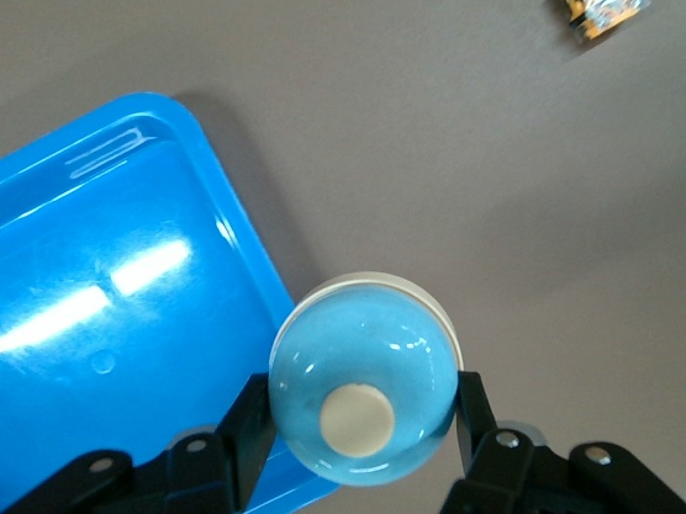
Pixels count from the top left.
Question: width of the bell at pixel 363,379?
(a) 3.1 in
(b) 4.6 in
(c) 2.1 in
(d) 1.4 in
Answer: c

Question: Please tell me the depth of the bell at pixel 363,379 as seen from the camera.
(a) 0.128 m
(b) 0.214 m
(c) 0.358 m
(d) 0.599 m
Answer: a

